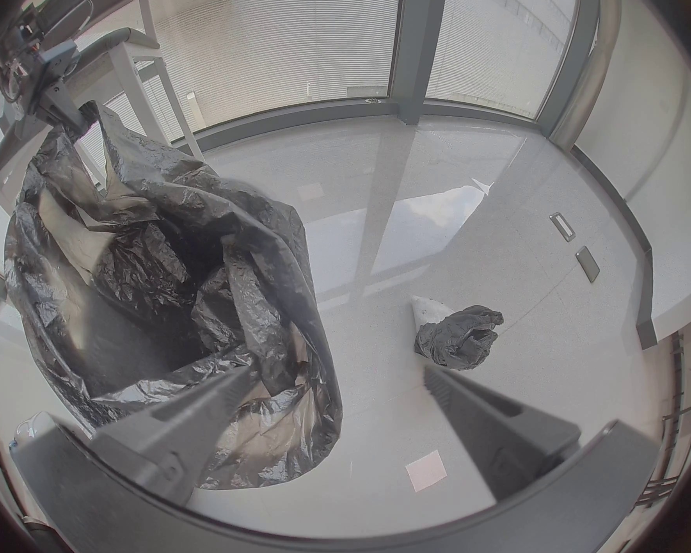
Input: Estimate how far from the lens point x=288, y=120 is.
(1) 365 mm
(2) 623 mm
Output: 2
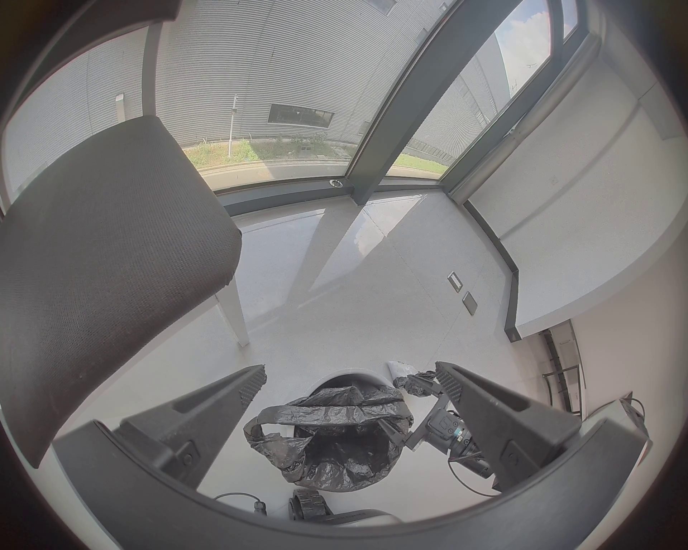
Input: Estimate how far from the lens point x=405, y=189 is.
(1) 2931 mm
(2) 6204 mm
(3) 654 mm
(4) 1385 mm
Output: 4
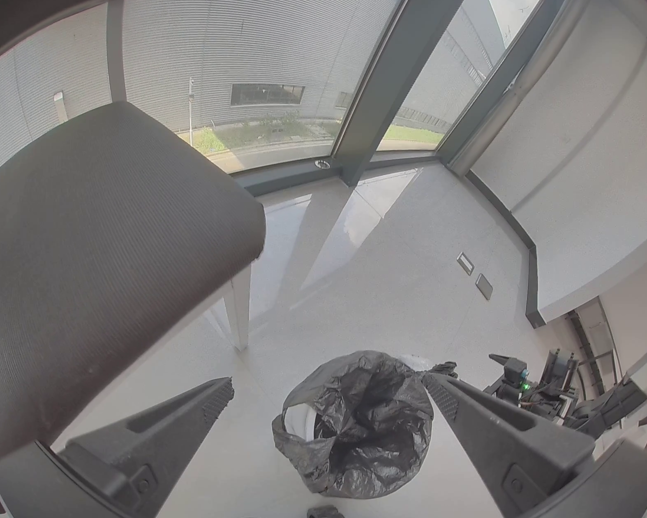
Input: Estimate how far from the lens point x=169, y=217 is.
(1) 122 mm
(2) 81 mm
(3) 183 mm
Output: 1
